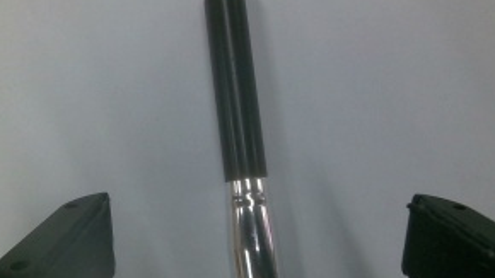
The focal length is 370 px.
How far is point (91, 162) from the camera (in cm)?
16.2
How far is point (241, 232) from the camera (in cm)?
13.9
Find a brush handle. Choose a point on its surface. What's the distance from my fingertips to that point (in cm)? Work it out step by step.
Where the fingertips would meet: at (253, 210), depth ≈ 11.2 cm
Brush handle: at (231, 58), depth ≈ 14.2 cm
Forward = object depth - fingertip depth = 14.2 - 11.2 = 3.0 cm
Right of the fingertips ≈ -0.6 cm
Down from the fingertips ≈ -5.6 cm
Straight-line distance = √(forward² + right² + down²) = √(3.0² + (-0.6)² + (-5.6)²) = 6.4 cm
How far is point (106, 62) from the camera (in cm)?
16.2
